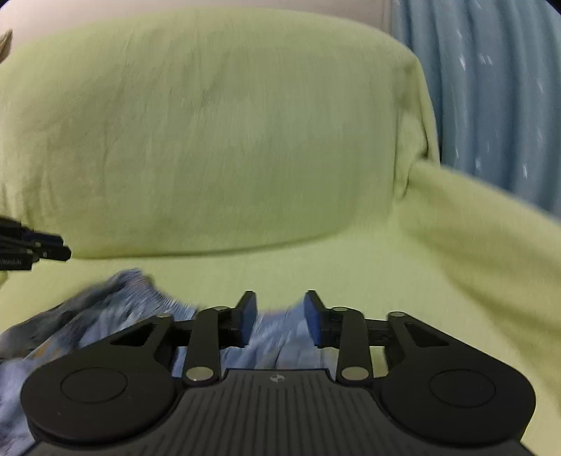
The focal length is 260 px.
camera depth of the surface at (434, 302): 11.7in
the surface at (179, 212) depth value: 15.4in
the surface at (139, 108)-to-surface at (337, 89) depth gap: 2.1in
